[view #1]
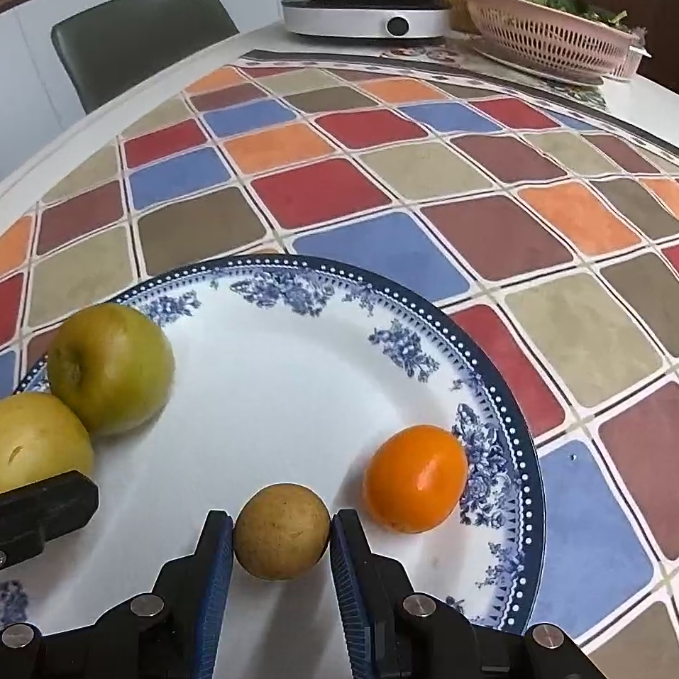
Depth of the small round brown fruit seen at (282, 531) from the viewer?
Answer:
4.3 inches
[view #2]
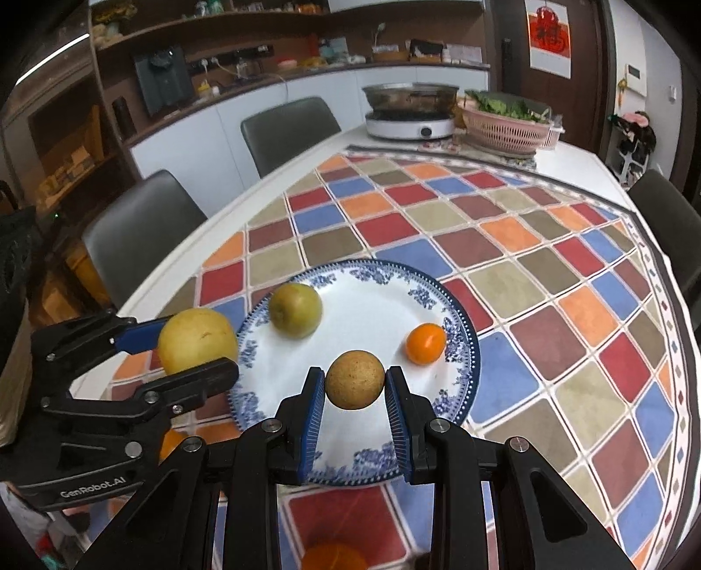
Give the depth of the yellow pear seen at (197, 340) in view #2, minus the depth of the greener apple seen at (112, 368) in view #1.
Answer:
-1.1 inches
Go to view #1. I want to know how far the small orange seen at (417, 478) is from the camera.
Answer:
4.7 inches
